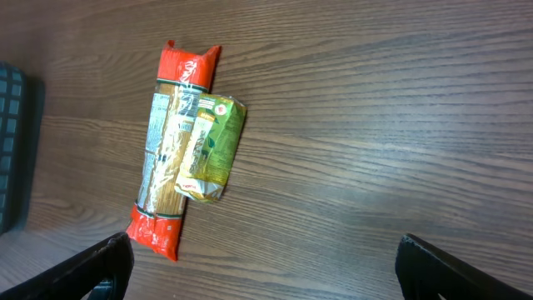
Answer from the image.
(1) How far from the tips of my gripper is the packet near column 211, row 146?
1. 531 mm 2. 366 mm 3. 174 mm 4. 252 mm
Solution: 4
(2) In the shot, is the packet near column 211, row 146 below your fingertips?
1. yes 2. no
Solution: 2
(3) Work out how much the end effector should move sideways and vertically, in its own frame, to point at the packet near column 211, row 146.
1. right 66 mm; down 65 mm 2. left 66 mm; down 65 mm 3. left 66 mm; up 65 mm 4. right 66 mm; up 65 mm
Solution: 2
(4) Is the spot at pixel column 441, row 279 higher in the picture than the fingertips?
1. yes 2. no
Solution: 2
